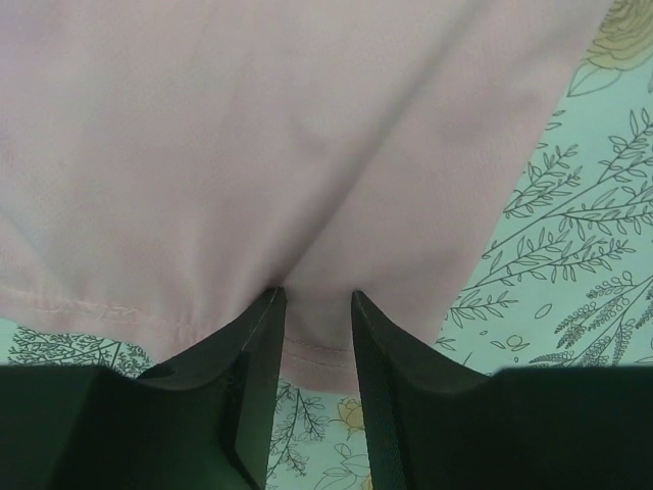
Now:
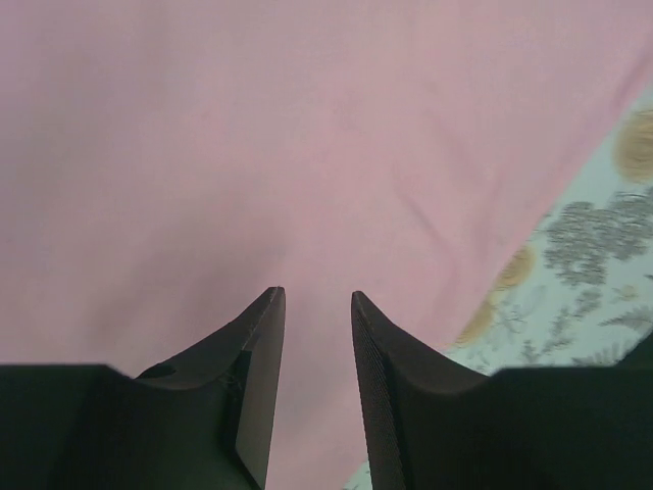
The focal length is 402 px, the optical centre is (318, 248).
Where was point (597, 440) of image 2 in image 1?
on the gripper
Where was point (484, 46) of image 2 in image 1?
out of view
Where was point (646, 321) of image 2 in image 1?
out of view
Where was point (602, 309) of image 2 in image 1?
out of view
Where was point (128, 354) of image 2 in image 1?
[54, 216]
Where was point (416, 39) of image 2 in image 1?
out of view
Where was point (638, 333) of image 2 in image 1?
out of view
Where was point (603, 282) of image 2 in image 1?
out of view
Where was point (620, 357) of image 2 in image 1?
out of view
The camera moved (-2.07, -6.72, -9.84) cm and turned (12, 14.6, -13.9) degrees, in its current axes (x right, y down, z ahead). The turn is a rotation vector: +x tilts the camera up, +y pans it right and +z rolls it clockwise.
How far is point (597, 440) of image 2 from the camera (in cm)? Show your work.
In image 1: it moves with the camera, so can't triangulate
Estimated depth ≈ 3.0 cm
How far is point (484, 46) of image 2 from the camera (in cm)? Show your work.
In image 1: out of view, so can't triangulate
Estimated depth ≈ 20.4 cm
